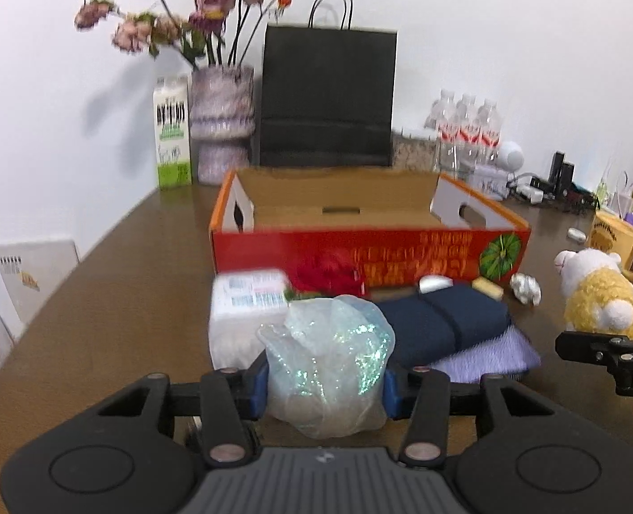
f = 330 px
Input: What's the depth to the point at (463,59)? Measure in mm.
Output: Maybe 638 mm.
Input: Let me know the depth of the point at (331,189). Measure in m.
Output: About 0.490 m from the camera.
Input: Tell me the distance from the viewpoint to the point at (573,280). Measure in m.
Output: That's 0.183 m.
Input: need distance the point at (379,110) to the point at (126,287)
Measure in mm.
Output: About 529 mm, straight-line.
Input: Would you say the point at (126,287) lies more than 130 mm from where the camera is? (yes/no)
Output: Yes.
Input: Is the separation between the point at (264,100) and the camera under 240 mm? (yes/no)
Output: No.
